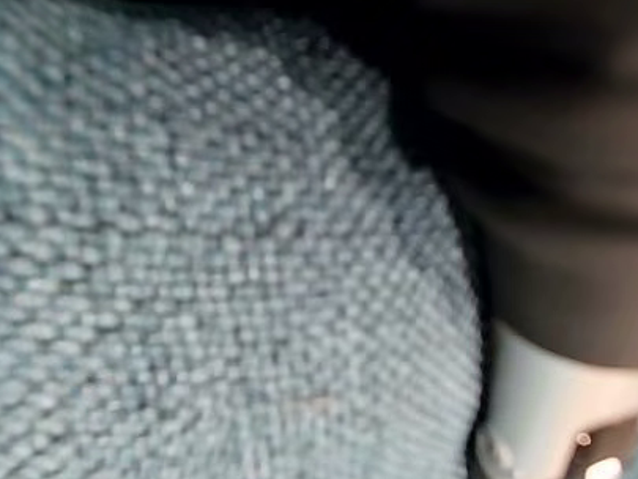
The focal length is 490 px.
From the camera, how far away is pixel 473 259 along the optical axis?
0.218ft

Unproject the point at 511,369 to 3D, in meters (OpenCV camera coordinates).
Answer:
(0.025, 0.017, 0.062)

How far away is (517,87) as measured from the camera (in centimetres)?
4.8

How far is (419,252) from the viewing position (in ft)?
0.21

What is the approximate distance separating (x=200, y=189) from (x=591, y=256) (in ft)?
0.14

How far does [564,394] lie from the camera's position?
0.189ft

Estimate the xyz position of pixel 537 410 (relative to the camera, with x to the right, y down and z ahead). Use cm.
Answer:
(2.8, 2.2, 6.0)

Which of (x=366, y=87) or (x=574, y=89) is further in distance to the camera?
(x=366, y=87)

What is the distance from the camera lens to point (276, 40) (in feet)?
0.21

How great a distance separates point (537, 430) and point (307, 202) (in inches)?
1.67

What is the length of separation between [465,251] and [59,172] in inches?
1.92

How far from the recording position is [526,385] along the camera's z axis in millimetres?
60

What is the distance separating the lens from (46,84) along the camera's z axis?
5.7 cm

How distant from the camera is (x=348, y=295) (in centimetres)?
5.7

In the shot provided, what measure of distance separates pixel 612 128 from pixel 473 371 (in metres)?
0.04

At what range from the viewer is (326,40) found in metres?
0.06

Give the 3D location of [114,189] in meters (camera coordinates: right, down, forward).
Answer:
(-0.022, -0.005, 0.056)
